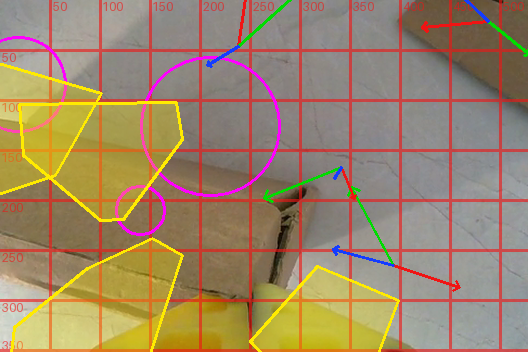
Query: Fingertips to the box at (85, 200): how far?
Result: 5.3 cm
